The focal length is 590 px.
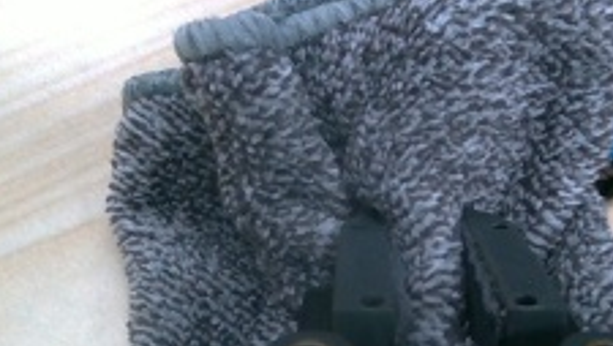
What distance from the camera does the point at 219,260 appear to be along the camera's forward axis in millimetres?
98

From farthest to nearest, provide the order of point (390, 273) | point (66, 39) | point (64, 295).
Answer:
point (66, 39) > point (64, 295) > point (390, 273)

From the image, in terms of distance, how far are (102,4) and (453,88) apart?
10.1 centimetres

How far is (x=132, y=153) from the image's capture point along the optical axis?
0.103 meters

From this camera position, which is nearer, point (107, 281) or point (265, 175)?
point (265, 175)

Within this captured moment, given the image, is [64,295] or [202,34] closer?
[202,34]

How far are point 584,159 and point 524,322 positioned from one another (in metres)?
0.037

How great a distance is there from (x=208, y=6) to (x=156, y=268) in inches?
3.38

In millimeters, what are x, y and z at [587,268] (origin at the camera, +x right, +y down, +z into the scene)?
(45, 15, 91)

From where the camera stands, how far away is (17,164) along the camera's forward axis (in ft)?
0.422

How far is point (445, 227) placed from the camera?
89 millimetres

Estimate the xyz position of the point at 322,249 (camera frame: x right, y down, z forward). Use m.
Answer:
(0.003, 0.012, 0.091)

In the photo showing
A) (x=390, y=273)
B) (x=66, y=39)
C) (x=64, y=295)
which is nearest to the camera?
(x=390, y=273)

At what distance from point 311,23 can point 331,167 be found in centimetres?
2.2

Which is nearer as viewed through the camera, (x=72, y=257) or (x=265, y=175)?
(x=265, y=175)

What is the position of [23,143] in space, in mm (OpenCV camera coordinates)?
(-59, -6, 132)

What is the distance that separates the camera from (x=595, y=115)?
0.302 feet

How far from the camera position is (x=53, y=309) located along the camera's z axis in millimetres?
114

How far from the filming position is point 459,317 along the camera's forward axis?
83 mm

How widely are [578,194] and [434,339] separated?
3.5cm

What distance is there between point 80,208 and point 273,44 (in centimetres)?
6.0

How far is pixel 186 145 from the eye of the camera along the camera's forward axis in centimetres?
10.1

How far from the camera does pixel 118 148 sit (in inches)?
4.13
